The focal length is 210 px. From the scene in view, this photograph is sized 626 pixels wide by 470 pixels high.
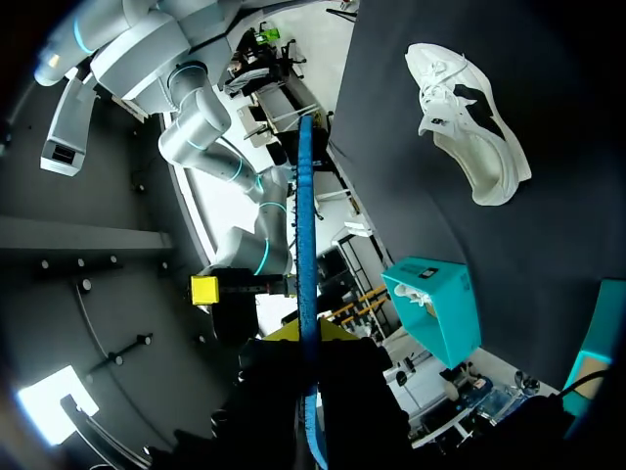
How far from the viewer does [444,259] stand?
0.527 meters

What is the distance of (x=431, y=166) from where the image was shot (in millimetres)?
406

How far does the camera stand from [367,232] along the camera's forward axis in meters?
2.548

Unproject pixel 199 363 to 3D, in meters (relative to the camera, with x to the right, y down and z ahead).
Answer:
(-1.634, 1.799, 2.287)

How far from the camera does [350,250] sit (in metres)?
3.298

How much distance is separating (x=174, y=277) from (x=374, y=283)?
332.8cm

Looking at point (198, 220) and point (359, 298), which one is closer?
point (359, 298)

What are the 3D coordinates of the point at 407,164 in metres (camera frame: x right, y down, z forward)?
(0.263, -0.206, 0.497)

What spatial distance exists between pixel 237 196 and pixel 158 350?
2.646 metres

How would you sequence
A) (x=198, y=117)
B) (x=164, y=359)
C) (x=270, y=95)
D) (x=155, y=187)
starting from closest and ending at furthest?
(x=198, y=117) → (x=164, y=359) → (x=155, y=187) → (x=270, y=95)

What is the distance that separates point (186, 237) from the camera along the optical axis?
2.887 meters

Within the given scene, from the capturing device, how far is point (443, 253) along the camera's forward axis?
1.704ft

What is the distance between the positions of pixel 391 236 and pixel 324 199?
2420 millimetres

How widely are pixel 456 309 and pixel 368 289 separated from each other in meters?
2.981

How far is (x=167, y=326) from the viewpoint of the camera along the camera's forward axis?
2140 mm

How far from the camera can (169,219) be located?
2.851 meters

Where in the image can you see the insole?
[305, 246]

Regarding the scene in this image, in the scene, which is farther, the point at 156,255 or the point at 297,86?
the point at 297,86
